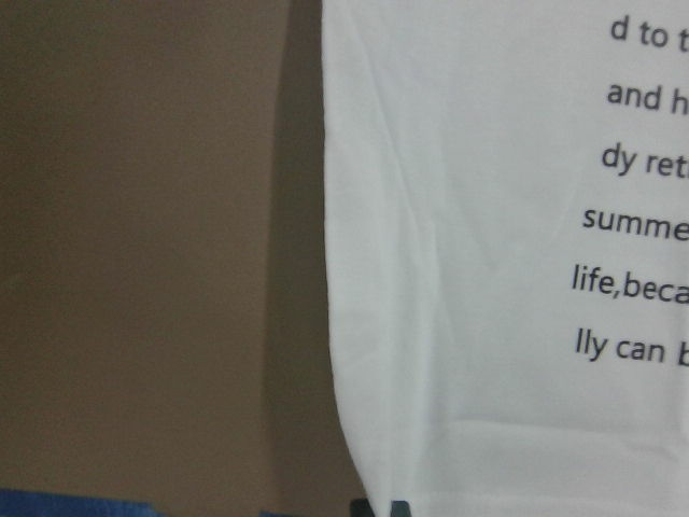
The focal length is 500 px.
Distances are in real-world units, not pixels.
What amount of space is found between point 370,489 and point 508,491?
0.052 metres

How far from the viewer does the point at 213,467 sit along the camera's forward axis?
16.9cm

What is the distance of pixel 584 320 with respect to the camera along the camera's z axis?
0.569 ft

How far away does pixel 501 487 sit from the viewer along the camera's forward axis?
0.175 meters

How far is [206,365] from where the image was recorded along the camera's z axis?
0.168m

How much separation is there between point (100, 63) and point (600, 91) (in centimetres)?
16.8

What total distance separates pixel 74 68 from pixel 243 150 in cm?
6.2

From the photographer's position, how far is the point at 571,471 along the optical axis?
0.176 m

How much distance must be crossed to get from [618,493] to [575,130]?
0.424 feet

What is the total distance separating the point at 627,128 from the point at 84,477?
22.1cm

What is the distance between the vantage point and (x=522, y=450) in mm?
174

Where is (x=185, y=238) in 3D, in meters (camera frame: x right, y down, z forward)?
(-0.052, -0.008, 0.164)

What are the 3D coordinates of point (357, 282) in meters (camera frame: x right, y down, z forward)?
(0.004, 0.007, 0.164)

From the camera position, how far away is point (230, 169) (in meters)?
0.163

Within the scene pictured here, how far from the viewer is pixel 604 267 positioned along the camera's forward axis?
174mm

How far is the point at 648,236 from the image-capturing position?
17.4cm

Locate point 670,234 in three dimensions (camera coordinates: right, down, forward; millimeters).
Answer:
(114, -10, 175)
